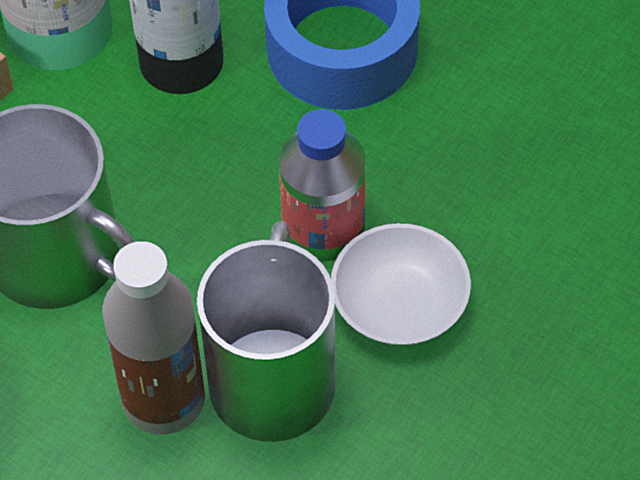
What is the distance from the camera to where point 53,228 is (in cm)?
123.8

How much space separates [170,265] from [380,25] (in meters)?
0.245

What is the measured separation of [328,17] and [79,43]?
18.0 centimetres

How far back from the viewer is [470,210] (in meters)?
1.353

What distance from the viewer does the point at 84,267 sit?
1.291 m

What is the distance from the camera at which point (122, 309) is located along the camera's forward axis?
116.0 centimetres

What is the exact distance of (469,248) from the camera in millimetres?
1337

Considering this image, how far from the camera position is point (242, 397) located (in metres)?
1.220

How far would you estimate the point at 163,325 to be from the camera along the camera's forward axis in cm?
116.5

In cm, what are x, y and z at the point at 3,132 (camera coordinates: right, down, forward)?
(-20.3, -6.9, 128.6)

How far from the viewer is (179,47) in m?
1.361

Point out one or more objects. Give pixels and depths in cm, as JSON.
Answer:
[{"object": "bowl", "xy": [400, 284], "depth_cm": 131.9}, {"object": "bottle", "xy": [322, 185], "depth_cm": 126.3}]

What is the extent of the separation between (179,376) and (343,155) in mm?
175

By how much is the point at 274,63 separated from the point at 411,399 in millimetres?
271

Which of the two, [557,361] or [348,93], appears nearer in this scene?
[557,361]

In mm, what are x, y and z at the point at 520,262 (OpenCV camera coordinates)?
(133, 15, 1331)

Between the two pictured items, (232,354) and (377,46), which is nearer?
(232,354)

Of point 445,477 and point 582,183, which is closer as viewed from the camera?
point 445,477
